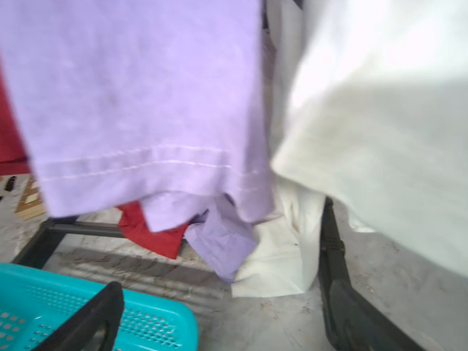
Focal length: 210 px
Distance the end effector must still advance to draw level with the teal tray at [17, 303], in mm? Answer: 144
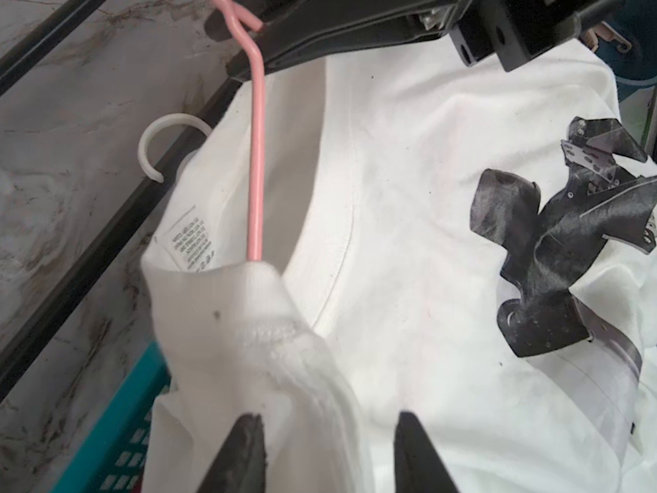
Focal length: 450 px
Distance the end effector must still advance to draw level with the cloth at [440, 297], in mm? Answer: 104
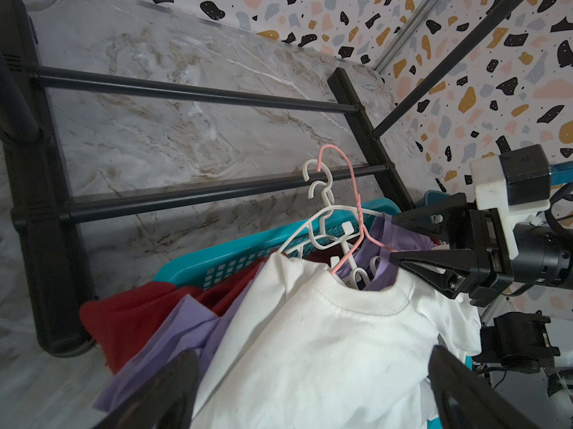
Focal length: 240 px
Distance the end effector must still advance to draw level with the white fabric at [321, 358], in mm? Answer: 59
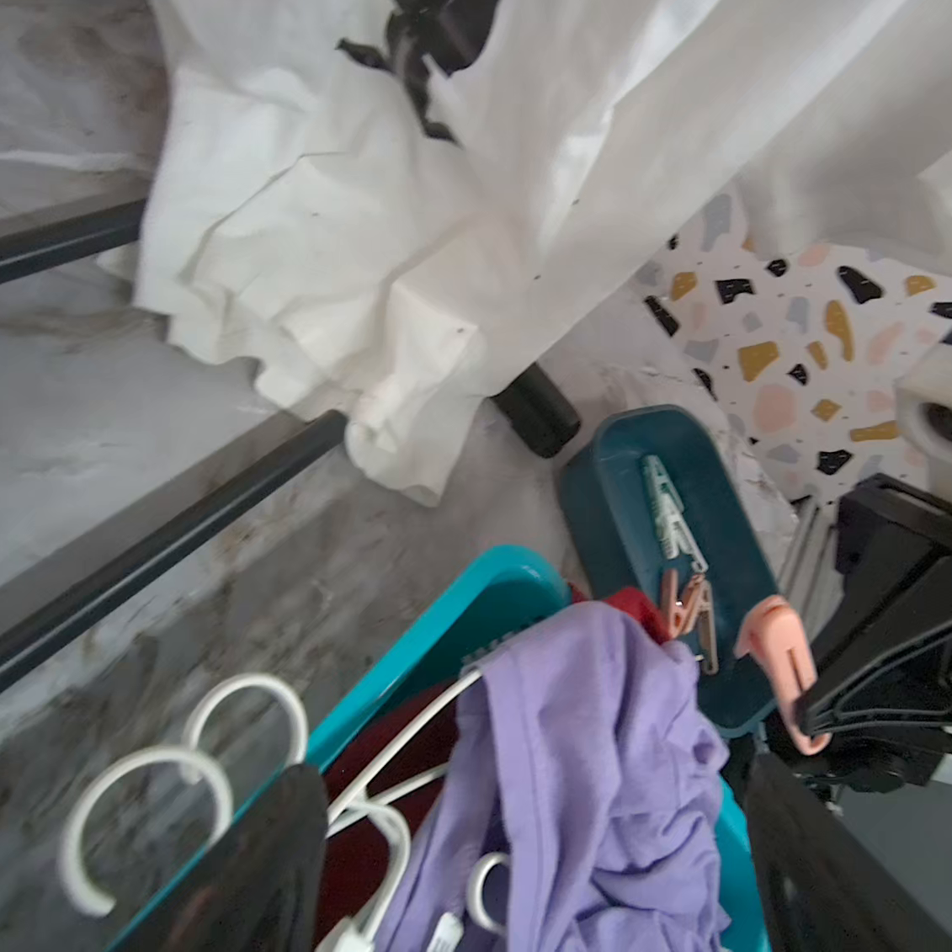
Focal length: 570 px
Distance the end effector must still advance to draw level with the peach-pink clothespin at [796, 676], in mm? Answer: 95
